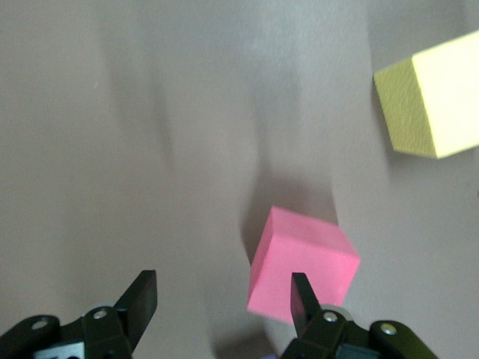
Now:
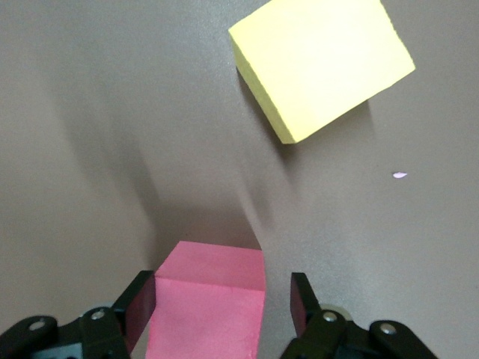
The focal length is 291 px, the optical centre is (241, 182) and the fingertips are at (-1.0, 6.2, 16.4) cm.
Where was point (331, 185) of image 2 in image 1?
[421, 191]
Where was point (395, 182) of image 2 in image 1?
[478, 202]
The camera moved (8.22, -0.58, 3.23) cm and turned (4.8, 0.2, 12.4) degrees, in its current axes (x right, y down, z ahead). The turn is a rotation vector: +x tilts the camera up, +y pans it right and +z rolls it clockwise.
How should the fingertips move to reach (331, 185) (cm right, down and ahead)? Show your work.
In image 1: (421, 191)
Lens distortion: small
Without the rotation = (421, 191) rotated by (-4.8, -0.2, -12.4) degrees = (420, 176)
Parallax in x = 420 - 331 = 89 px
Pixels from centre = 420 - 241 = 179 px
Depth = (focal length × move right - pixels from centre × move ahead) / parallax = (291 × 8.22 - 179 × 3.23) / 89 = (2392.02 - 578.17) / 89 = 1813.85 / 89 = 20.4 cm
Right of the camera = (x - centre x) × depth / focal length = (331 - 241) × 20.4 / 291 = 6.3 cm
Down from the camera = (y - centre y) × depth / focal length = (185 - 182) × 20.4 / 291 = 0.2 cm
From the fingertips = (right, down, depth) - fingertips = (6.3, 0.2, 20.4) - (-1.0, 6.2, 16.4) = (7.3, -6.0, 4.0) cm
If I closed now, would that point be between the fingertips? no
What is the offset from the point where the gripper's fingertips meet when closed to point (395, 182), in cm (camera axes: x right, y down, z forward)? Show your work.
In image 1: (478, 202)
Lens distortion: small
Without the rotation = (478, 202) rotated by (-4.8, -0.2, -12.4) degrees = (478, 175)
Parallax in x = 478 - 395 = 83 px
Pixels from centre = 478 - 241 = 237 px
Depth = (focal length × move right - pixels from centre × move ahead) / parallax = (291 × 8.22 - 237 × 3.23) / 83 = (2392.02 - 765.51) / 83 = 1626.51 / 83 = 19.6 cm
Right of the camera = (x - centre x) × depth / focal length = (395 - 241) × 19.6 / 291 = 10.4 cm
Down from the camera = (y - centre y) × depth / focal length = (182 - 182) × 19.6 / 291 = 0.0 cm
From the fingertips = (right, down, depth) - fingertips = (10.4, 0.0, 19.6) - (-1.0, 6.2, 16.4) = (11.4, -6.2, 3.2) cm
If I closed now, would that point be between the fingertips? no
